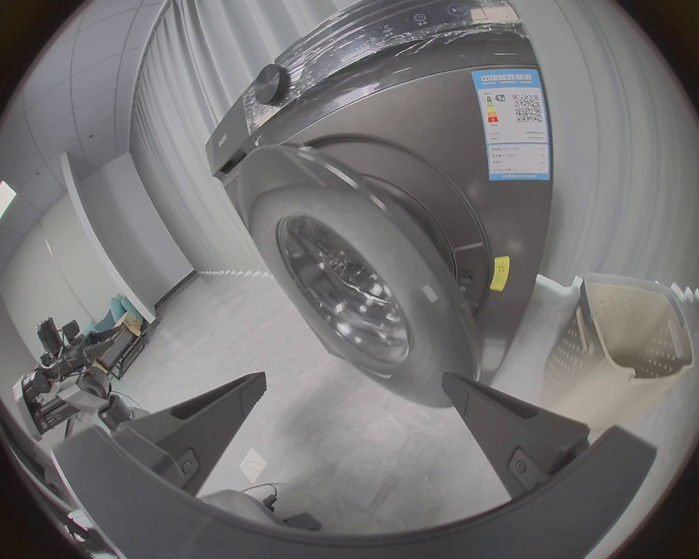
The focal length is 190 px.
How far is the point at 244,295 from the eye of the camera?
5.165ft

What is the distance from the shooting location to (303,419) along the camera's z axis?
57.8 cm

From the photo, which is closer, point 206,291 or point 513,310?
point 513,310

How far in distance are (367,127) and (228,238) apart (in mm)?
1874

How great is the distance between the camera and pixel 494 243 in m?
0.19

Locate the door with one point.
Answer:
[350,285]

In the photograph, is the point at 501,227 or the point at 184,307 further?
the point at 184,307

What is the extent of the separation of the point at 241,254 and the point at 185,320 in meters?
1.01

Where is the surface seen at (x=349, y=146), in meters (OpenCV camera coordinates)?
(0.000, -0.167, 0.207)

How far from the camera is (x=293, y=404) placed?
2.099 feet

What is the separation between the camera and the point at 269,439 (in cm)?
53.8

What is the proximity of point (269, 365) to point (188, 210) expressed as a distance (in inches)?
81.69

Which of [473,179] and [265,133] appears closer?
[473,179]

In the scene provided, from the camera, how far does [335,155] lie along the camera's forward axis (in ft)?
0.74

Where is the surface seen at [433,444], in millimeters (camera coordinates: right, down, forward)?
(237, 465, 398)

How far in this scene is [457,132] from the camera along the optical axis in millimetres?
141

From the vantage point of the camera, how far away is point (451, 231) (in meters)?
0.22

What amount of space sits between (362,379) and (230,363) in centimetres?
79.3
